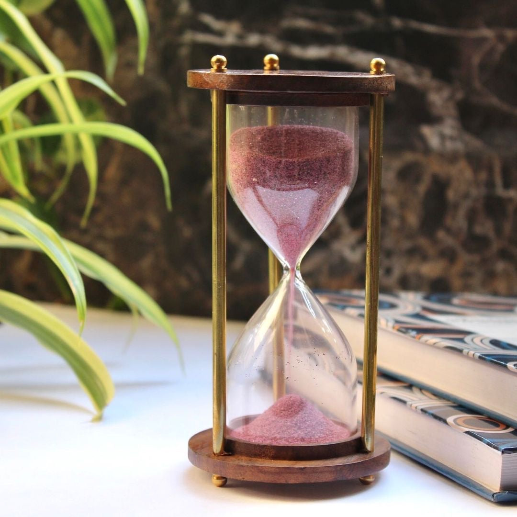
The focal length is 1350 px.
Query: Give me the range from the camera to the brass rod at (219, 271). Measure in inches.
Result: 20.0
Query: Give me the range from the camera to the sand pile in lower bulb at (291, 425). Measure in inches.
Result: 20.7
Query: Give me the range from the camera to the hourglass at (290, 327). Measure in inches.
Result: 20.9
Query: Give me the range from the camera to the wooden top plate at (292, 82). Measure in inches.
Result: 19.1
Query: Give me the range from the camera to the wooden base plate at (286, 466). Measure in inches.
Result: 19.8
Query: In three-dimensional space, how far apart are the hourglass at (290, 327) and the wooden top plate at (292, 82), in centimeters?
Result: 10.2
